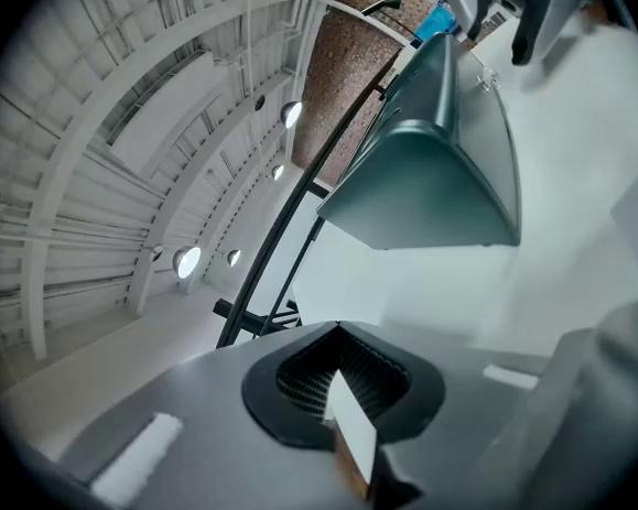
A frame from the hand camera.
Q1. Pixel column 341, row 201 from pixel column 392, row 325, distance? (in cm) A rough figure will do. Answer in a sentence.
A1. The distance is about 17 centimetres.

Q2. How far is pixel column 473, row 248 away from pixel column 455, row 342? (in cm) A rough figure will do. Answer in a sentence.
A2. That's roughly 9 centimetres.

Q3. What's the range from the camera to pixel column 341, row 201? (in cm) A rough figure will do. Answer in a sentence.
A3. Its depth is about 21 centimetres.

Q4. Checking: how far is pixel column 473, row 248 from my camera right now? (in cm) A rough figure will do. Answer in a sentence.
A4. Pixel column 473, row 248 sits about 13 centimetres away.

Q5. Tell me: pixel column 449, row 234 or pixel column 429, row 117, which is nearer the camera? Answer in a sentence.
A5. Pixel column 429, row 117 is in front.

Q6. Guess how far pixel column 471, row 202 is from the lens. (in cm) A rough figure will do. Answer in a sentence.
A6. The camera is 9 centimetres from pixel column 471, row 202.

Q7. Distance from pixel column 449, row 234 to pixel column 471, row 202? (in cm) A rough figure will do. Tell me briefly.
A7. ~5 centimetres

